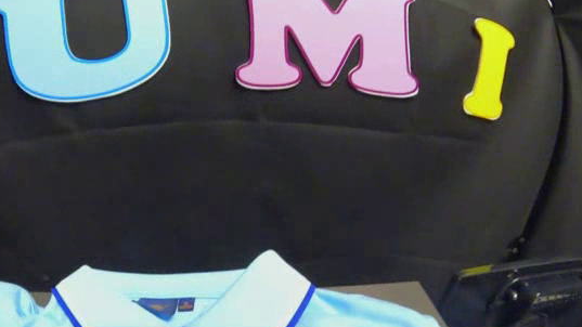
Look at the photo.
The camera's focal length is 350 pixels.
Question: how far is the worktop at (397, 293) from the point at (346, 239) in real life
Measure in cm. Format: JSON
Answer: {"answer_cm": 51.3}

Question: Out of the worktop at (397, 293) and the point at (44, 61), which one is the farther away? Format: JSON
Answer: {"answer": "point at (44, 61)"}

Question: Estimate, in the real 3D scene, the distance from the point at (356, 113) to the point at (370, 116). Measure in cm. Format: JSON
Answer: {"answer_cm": 3.2}

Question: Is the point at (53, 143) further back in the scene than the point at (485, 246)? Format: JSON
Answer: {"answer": false}

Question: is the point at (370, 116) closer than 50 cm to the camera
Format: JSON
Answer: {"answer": false}

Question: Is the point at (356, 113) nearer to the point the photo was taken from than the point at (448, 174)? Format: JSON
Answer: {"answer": true}

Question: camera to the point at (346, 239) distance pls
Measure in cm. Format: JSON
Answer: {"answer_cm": 77.0}

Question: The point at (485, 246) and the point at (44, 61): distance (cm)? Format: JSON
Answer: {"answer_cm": 117.2}

